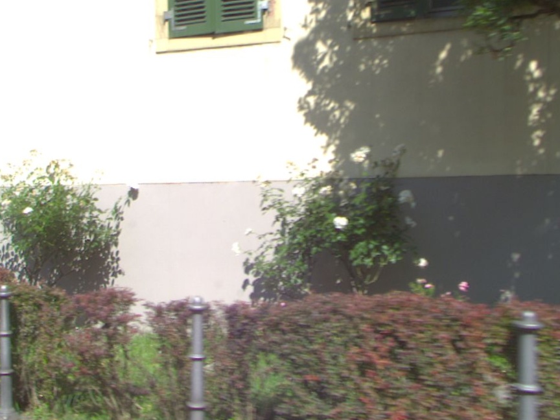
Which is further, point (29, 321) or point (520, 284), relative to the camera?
point (520, 284)

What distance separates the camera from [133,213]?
6.75 m

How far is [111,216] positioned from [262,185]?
210 centimetres

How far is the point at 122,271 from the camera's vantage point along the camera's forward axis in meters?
6.78

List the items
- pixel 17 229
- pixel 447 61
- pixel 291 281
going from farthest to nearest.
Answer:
pixel 17 229 → pixel 447 61 → pixel 291 281

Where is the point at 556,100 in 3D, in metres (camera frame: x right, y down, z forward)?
(2.39, -0.92, 5.97)

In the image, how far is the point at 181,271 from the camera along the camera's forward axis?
6.66 metres

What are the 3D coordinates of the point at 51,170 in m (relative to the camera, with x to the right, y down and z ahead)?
(-2.57, -0.42, 6.90)

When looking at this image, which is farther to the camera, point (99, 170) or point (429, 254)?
point (99, 170)

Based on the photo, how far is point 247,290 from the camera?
6.49 metres

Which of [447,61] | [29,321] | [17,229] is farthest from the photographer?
[17,229]

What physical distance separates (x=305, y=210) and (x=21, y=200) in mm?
2963

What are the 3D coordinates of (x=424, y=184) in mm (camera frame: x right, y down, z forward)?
(1328, -226, 6180)

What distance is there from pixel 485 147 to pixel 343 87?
4.59 feet

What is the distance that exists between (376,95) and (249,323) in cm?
241

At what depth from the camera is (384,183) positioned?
5.90 meters

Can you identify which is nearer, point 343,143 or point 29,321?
point 29,321

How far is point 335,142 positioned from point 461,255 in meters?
1.55

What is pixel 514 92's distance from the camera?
6050mm

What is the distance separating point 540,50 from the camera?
235 inches

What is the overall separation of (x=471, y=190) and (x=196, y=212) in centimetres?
267

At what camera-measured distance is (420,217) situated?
6.18 metres

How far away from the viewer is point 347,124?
6323 millimetres
